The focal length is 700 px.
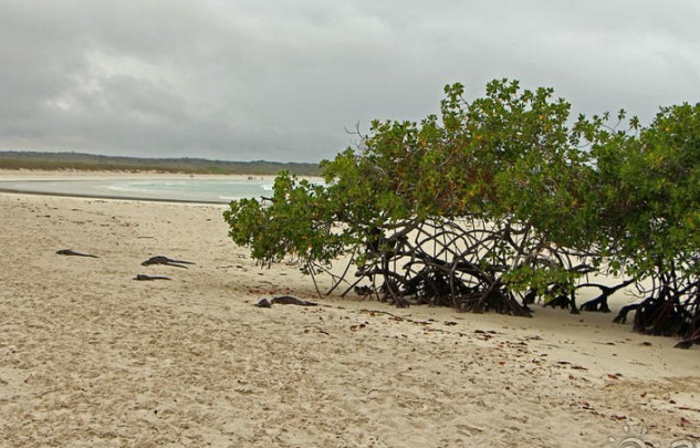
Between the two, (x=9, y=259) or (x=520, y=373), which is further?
(x=9, y=259)

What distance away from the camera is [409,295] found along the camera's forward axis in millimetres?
11021

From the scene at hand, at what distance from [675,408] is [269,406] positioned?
3262 millimetres

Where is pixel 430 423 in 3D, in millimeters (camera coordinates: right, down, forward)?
(565, 1388, 4895)

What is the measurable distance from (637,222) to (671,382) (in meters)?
2.59

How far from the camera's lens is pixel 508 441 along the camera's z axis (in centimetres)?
464

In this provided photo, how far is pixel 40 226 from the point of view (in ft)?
58.3

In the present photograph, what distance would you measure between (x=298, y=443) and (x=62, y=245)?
1130 cm

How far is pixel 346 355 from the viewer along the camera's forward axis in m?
6.46

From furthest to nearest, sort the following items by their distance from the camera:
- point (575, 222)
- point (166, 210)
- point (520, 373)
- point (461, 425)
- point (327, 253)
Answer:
point (166, 210) → point (327, 253) → point (575, 222) → point (520, 373) → point (461, 425)

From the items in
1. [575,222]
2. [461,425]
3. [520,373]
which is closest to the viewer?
[461,425]

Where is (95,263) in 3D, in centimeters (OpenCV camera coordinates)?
(-429, 67, 1193)

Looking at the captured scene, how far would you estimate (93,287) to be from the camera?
363 inches

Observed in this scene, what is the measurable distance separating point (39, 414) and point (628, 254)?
692 cm

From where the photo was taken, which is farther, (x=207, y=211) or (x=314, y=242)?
(x=207, y=211)

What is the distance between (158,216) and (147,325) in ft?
64.4

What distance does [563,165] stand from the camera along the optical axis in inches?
364

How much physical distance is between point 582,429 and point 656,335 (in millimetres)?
4901

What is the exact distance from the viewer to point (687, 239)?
747 cm

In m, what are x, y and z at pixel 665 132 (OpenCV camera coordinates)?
(3.82, -1.11, 8.28)

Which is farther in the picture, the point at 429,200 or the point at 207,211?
the point at 207,211

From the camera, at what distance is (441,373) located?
6.07m

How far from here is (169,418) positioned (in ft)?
15.5
